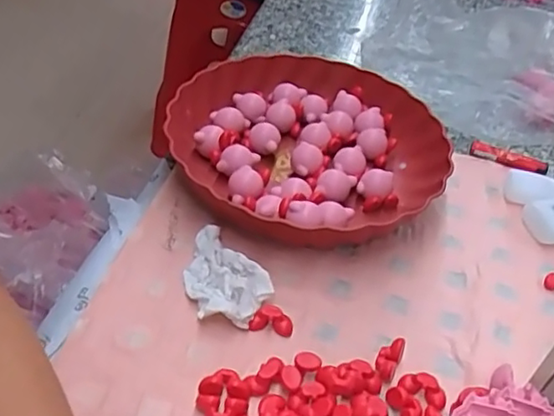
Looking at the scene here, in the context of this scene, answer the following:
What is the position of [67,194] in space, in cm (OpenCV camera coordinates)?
(-43.4, -2.8, 124.7)

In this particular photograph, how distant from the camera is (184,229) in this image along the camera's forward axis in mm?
476

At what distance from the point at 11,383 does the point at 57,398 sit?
0.088ft

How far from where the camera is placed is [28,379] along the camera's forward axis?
32.3 cm

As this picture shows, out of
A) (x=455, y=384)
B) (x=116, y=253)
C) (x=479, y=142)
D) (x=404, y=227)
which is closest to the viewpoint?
(x=455, y=384)

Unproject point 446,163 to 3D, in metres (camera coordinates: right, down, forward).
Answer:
(0.146, -0.038, 0.515)

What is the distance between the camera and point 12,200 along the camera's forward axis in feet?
4.115

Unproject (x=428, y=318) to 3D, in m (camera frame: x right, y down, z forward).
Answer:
(0.112, 0.082, 0.444)

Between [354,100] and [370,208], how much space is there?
0.425 feet

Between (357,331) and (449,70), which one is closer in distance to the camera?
(357,331)

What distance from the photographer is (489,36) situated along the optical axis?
0.719 meters

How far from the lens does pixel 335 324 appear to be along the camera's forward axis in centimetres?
43.2

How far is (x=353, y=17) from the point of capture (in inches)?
31.69

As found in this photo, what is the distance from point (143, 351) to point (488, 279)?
0.271 m

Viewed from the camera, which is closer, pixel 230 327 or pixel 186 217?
pixel 230 327

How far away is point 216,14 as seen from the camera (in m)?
1.471

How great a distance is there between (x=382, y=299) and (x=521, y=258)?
13.7 centimetres

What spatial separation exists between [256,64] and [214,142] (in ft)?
0.369

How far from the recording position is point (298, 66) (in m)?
0.612

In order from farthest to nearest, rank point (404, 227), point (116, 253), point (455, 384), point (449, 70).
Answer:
point (449, 70) → point (404, 227) → point (116, 253) → point (455, 384)

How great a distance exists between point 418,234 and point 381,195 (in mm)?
46

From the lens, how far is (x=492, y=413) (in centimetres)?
35.5

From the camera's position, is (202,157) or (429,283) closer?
(429,283)
